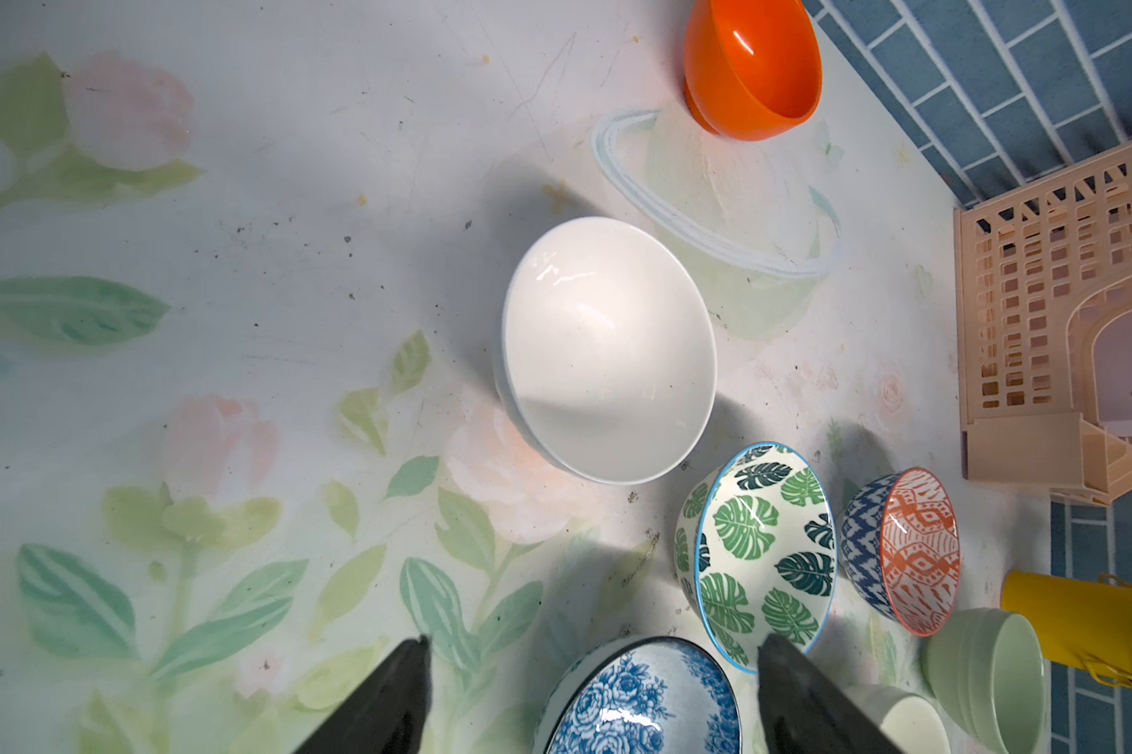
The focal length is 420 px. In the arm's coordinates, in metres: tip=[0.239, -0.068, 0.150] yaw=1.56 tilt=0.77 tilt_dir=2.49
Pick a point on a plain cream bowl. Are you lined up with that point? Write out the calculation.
Plain cream bowl: pixel (603, 363)
Where the gripper would land if lowered straight down: (453, 538)
Error right in the image ≈ 0.080 m
Error up in the image ≈ 0.090 m
Image right, in the arm's axes = (cos(yaw), sin(yaw)) = (cos(1.56), sin(1.56)) = (0.011, 1.000)
Image up, in the arm's axes = (-sin(yaw), cos(yaw)) = (-1.000, 0.011)
Move = error right * image right + error up * image up = 0.080 * (0.011, 1.000) + 0.090 * (-1.000, 0.011) = (-0.089, 0.081) m
New position = tip + move = (0.239, -0.068) + (-0.089, 0.081) = (0.150, 0.013) m
Length of the move = sqrt((-0.089)^2 + 0.081^2) = 0.120 m
Lined up (within 0.02 m)? 0.120 >= 0.02, so no
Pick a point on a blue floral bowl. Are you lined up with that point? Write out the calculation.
Blue floral bowl: pixel (646, 697)
Where the gripper would land if lowered straight down: (453, 538)
Error right in the image ≈ 0.107 m
Error up in the image ≈ -0.090 m
Image right, in the arm's axes = (cos(yaw), sin(yaw)) = (cos(1.56), sin(1.56)) = (0.011, 1.000)
Image up, in the arm's axes = (-sin(yaw), cos(yaw)) = (-1.000, 0.011)
Move = error right * image right + error up * image up = 0.107 * (0.011, 1.000) + (-0.090) * (-1.000, 0.011) = (0.091, 0.106) m
New position = tip + move = (0.239, -0.068) + (0.091, 0.106) = (0.330, 0.038) m
Length of the move = sqrt(0.091^2 + 0.106^2) = 0.140 m
Lined up (within 0.02 m)? 0.140 >= 0.02, so no
